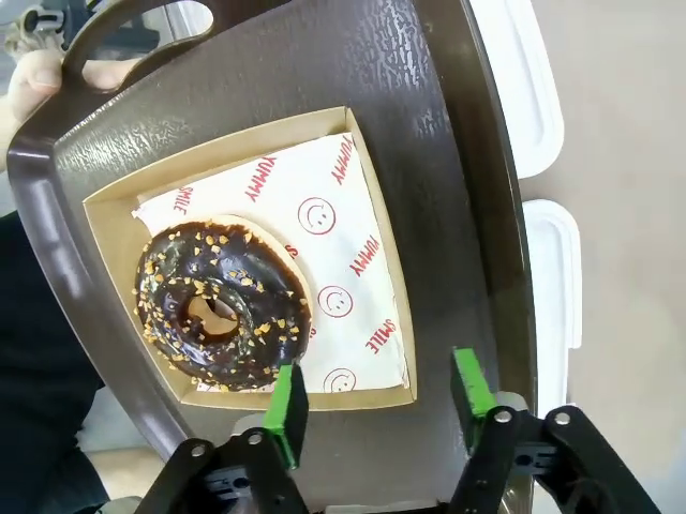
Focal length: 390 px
> In terms of distance from the camera, does the surface at (622,34) exceed the surface at (271,183)?
Yep
> How far into the scene is the surface at (207,194), counting from the camera?
6.3 inches
> What's the camera's distance to the surface at (641,182)?
12.3 inches
> Figure out whether the surface at (637,77) or the surface at (582,459) is nearer the camera.
The surface at (582,459)
> Checking: how far is the surface at (585,99) from my camera right now?
11.7 inches
